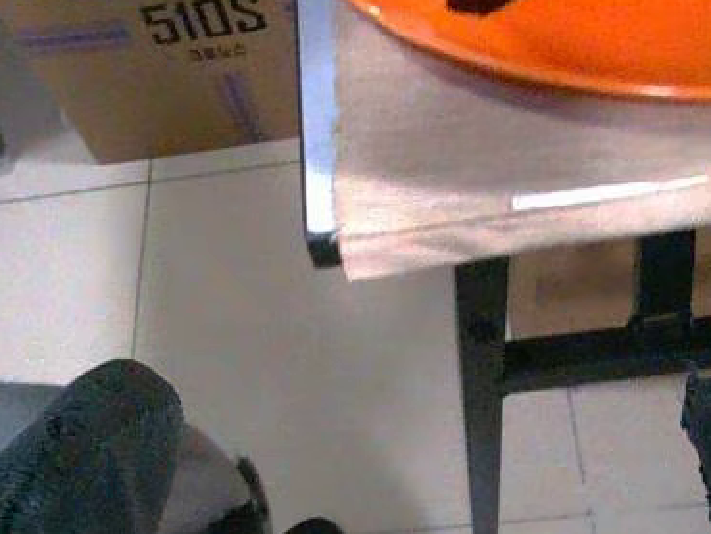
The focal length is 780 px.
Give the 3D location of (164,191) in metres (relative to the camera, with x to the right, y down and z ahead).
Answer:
(-0.250, -0.098, 1.043)

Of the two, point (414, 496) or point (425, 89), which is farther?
point (414, 496)

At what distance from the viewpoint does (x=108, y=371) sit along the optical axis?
0.091 meters

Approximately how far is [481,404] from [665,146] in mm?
289

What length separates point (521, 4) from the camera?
0.219 m

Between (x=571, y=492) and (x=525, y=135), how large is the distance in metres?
0.646

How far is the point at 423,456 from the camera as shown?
0.807m

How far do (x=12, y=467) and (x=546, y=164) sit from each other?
154 millimetres

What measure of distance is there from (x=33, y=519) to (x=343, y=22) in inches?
7.58

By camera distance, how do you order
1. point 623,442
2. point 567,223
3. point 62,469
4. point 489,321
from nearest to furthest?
point 62,469 → point 567,223 → point 489,321 → point 623,442

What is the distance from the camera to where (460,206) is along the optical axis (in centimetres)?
19.4

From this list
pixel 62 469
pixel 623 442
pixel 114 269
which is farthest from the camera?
pixel 114 269

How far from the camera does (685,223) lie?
18.5cm

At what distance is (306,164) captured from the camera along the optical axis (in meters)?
0.212

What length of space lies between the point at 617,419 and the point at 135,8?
70.7 cm

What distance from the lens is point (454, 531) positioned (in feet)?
2.515

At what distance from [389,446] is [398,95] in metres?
0.647

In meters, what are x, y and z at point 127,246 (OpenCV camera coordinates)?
(-0.303, -0.025, 1.053)

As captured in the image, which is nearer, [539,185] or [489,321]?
[539,185]

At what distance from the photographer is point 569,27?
21.2 centimetres

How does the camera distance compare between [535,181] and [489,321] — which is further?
[489,321]

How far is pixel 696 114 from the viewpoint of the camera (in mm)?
191

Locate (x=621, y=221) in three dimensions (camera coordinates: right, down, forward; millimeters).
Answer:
(64, -11, 186)
